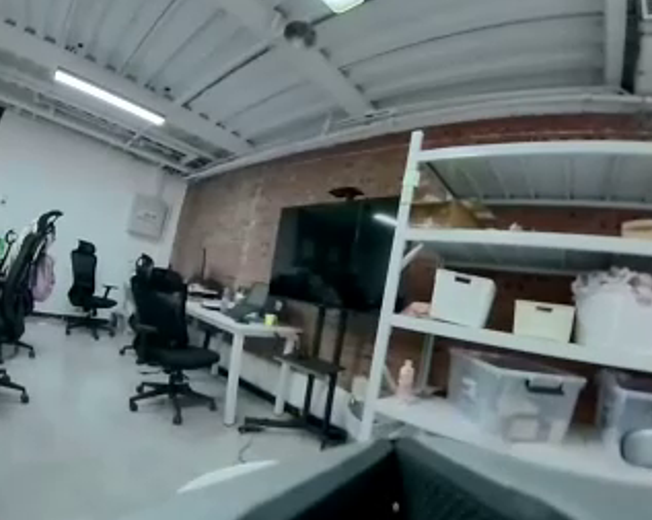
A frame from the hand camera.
From where this photo was taken, how far away is point 301,48?
A. 2.60 metres
B. 1.66 metres
C. 1.06 metres
D. 0.67 metres

B

Identify the one closer to the camera: point 336,233 or point 175,233.
A. point 336,233
B. point 175,233

A

Range to point 480,212?
A. 8.76 metres
B. 2.55 metres
C. 1.37 metres
D. 4.72 metres

C

Tell which is farther away: point 408,146 or point 500,134.
A. point 500,134
B. point 408,146

B

Quick check: how far is point 118,155 from point 336,233?
A. 3.96 metres
B. 5.99 metres

A

